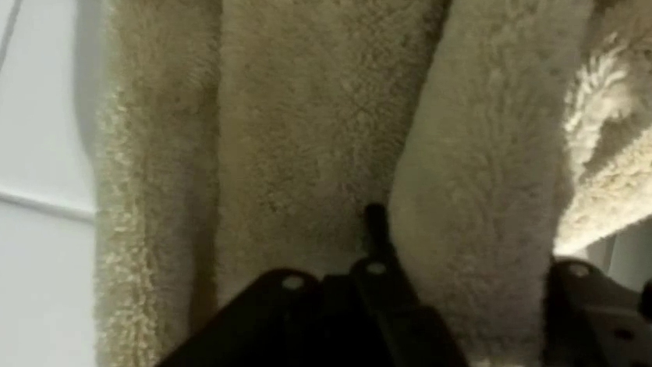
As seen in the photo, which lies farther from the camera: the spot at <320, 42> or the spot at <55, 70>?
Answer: the spot at <55, 70>
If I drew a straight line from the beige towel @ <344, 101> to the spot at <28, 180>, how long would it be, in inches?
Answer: about 4.3 inches
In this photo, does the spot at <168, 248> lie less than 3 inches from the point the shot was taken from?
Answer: nope
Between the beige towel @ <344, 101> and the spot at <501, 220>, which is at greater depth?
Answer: the beige towel @ <344, 101>
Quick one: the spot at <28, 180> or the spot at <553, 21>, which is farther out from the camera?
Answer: the spot at <28, 180>
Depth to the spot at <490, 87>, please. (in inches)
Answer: about 4.5 inches
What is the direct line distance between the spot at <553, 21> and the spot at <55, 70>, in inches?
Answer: about 6.0 inches
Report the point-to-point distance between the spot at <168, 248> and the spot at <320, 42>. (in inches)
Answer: about 2.5 inches
